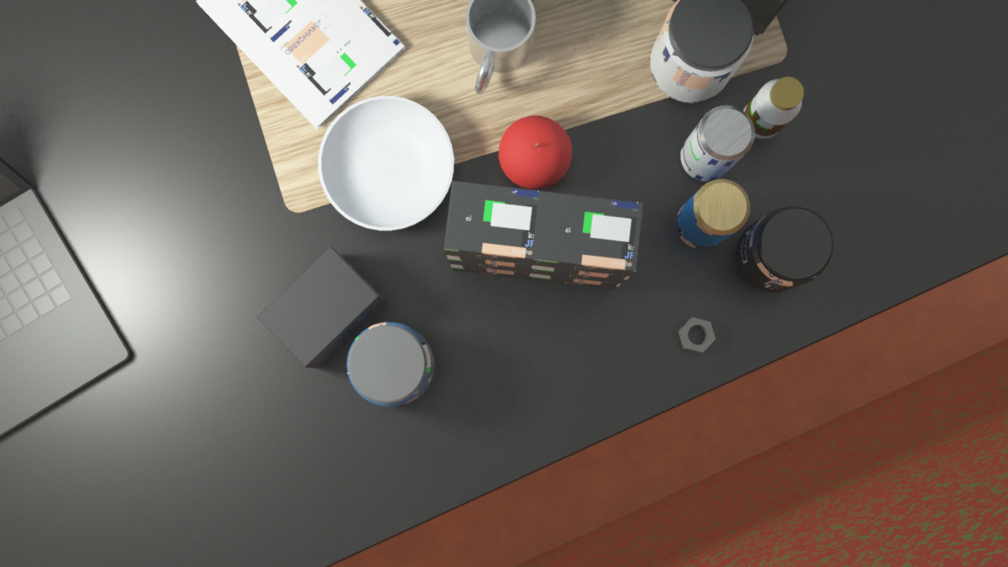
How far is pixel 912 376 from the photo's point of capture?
2217mm

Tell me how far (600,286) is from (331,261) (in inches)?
10.74

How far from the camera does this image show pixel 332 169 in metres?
1.35

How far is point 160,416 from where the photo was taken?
4.439ft

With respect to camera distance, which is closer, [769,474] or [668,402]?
[668,402]

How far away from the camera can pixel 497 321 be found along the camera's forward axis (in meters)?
1.36

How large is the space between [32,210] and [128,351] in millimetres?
177

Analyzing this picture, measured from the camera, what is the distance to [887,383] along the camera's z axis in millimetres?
2216

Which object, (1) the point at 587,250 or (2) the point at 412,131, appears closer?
(1) the point at 587,250

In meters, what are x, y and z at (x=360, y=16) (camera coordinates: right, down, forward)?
(-0.149, -0.278, 1.372)

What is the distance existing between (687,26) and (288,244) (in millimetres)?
461

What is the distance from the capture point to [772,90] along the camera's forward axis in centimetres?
126.0

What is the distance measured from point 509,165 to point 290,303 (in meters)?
0.26

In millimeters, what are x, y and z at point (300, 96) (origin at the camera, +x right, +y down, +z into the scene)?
(-210, -193, 1365)

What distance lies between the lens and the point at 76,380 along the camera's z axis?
1.34 m

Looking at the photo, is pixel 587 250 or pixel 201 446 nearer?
pixel 587 250

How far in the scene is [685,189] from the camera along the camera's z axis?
137.3cm
